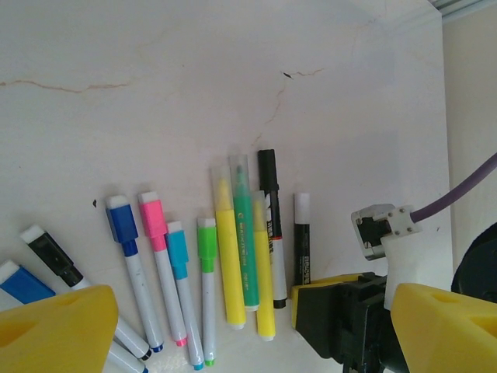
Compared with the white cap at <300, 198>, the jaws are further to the left in the image.
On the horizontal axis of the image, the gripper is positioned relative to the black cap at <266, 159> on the left.
